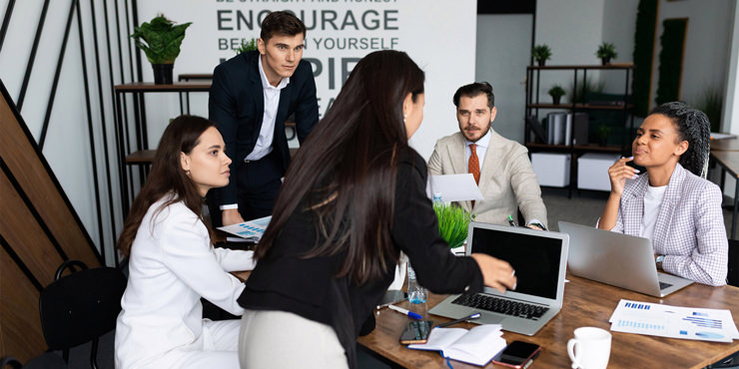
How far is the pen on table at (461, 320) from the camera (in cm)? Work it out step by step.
Opposite edges: (438, 327), (481, 314)
True size across the line of sight ≈ 12.6 cm
Size in pixels = sqrt((481 - 438)^2 + (327 - 314)^2) = 45 px
Focal length ≈ 600 px
Depth = focal length * true size / size in pixels = 600 * 12.6 / 45 = 168.0 cm
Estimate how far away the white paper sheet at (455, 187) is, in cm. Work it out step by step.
Opposite edges: (427, 189), (478, 187)
True size across the line of sight ≈ 21.5 cm
Size in pixels = sqrt((478 - 427)^2 + (189 - 187)^2) = 51 px
Depth = focal length * true size / size in pixels = 600 * 21.5 / 51 = 252.9 cm
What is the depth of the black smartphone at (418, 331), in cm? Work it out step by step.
Opposite edges: (402, 332), (431, 332)
True size across the line of sight ≈ 7.6 cm
Size in pixels = 431 - 402 = 29 px
Depth = focal length * true size / size in pixels = 600 * 7.6 / 29 = 157.2 cm
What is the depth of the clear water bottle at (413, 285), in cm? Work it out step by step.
Opposite edges: (409, 262), (409, 302)
True size across the line of sight ≈ 12.4 cm
Size in pixels = 302 - 262 = 40 px
Depth = focal length * true size / size in pixels = 600 * 12.4 / 40 = 186.0 cm
